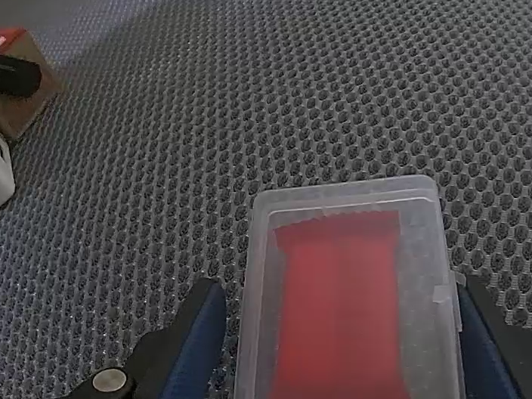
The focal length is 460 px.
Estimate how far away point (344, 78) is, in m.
0.197
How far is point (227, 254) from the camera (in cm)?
15.1
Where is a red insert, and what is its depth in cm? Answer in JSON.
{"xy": [336, 386], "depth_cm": 9.6}
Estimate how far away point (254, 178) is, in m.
0.172
